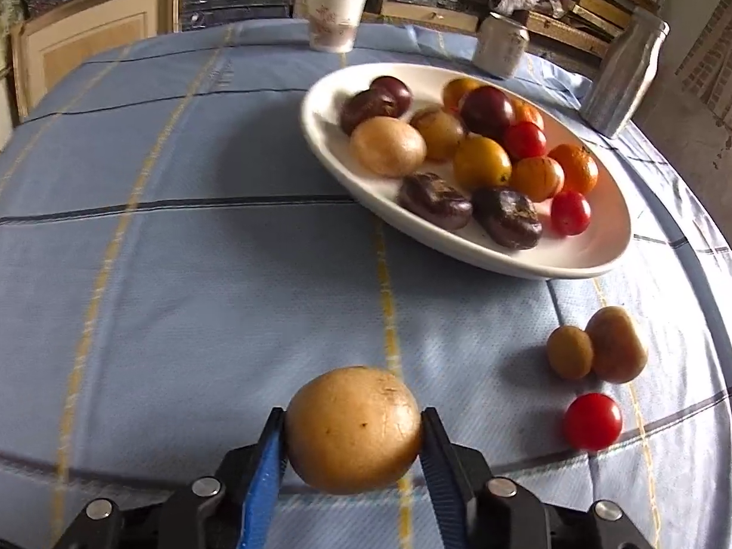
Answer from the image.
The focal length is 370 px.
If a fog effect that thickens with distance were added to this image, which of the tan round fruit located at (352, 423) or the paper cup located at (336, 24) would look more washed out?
the paper cup
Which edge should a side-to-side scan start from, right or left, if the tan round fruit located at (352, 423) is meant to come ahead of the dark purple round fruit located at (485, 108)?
left
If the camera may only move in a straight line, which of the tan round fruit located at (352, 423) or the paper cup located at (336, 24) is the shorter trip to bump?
the tan round fruit
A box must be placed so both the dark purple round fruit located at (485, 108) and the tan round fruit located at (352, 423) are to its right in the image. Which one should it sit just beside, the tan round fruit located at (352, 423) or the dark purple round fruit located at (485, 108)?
the tan round fruit
